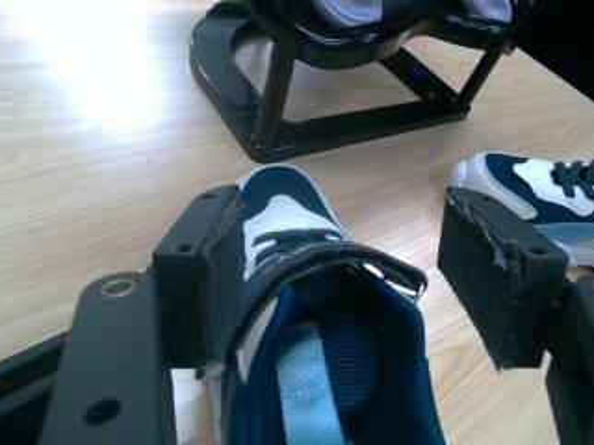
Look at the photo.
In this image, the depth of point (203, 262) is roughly 3 inches.
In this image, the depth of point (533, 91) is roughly 21 inches.
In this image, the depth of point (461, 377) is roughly 9 inches.
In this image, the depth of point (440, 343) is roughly 10 inches.
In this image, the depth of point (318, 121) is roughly 13 inches.
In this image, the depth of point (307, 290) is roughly 6 inches.
